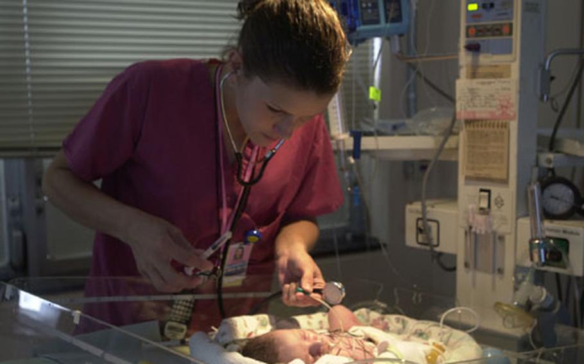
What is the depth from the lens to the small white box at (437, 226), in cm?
234.4
